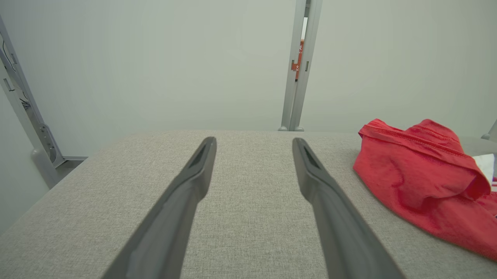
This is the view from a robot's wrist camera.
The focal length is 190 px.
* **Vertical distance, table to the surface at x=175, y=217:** 15.4 centimetres.
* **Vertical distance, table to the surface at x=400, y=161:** 6.1 centimetres.
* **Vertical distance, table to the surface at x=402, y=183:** 3.9 centimetres.
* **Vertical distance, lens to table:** 20.9 centimetres.
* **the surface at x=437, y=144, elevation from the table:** 8.9 centimetres.
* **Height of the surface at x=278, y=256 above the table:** 0.0 centimetres.
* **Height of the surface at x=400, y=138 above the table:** 8.2 centimetres.
